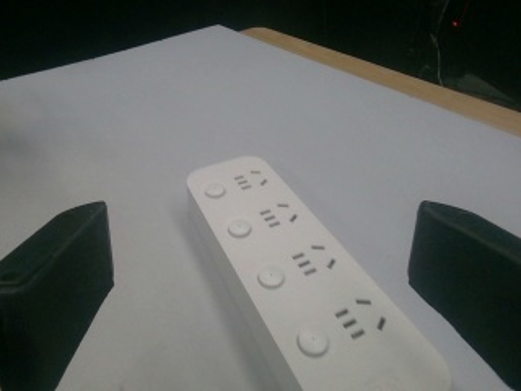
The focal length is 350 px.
To grab the power strip, should the gripper move toward the right or left side of the image? -> right
Scanning sideways across the image, starting from which edge, right or left, would the power strip turn up sooner? -> right
